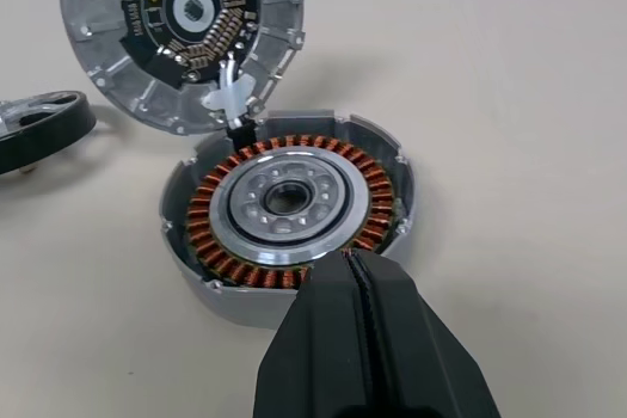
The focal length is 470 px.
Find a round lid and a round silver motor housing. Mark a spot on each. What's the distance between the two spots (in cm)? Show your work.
Round lid: pixel (183, 19), depth: about 17.9 cm
Round silver motor housing: pixel (246, 306), depth: about 15.6 cm
Offset across the image: about 10.8 cm
Depth offset = 17.9 - 15.6 = 2.3 cm
Distance = sqrt(offset across the image^2 + depth offset^2) = sqrt(10.8^2 + 2.3^2) = 11.0 cm
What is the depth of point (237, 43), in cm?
19.2
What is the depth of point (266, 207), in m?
0.17
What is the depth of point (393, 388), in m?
0.06
